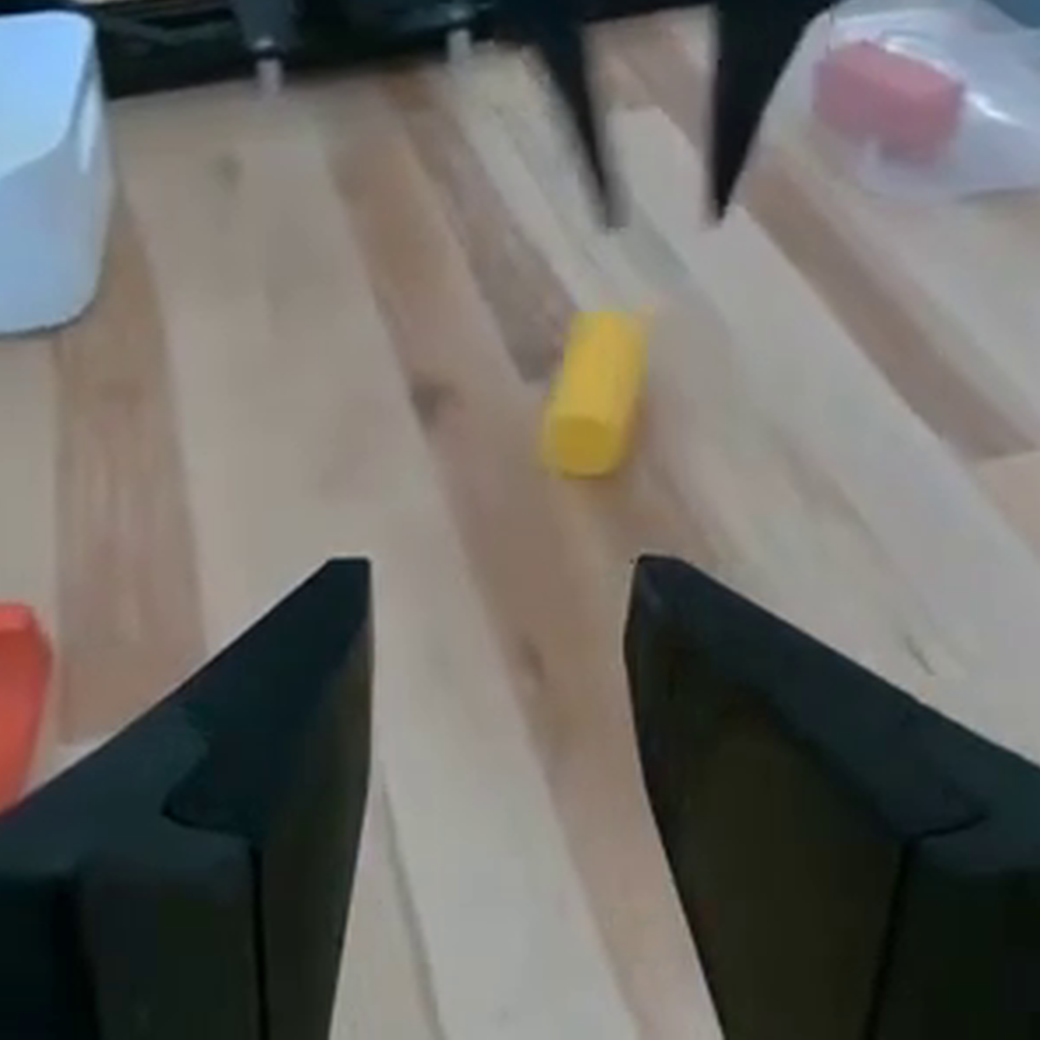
Prompt: Would you mind estimating how wide the red block is in millimeters?
Response: 41mm

Prompt: Guess how far the red block is from the lens. Report lengths in millimeters.
Response: 488mm

Prompt: how long is the red block actually, not in the image
Report lengths in millimeters.
Response: 69mm

